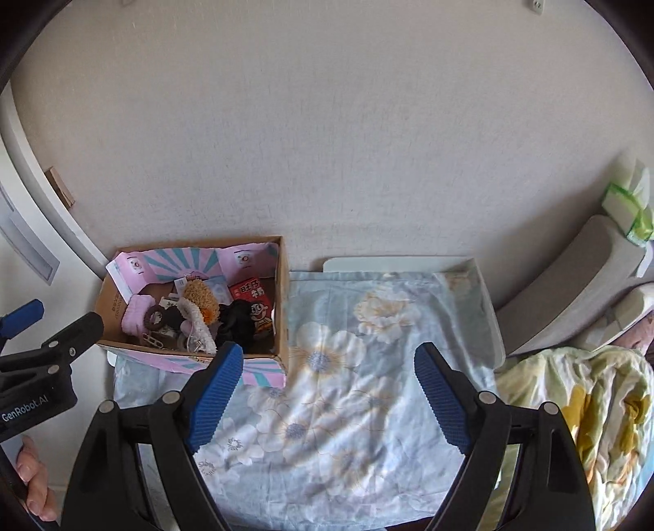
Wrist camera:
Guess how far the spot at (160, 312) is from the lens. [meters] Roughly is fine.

It's 0.37 m away.

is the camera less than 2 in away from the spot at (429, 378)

No.

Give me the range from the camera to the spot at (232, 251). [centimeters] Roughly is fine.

Estimated at 36 cm.

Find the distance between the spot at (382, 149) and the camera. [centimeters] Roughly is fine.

Roughly 26 cm.

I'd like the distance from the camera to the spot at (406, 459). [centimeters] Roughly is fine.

It's 28 cm away.

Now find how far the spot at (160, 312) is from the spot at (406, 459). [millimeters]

That's roughly 472 mm.

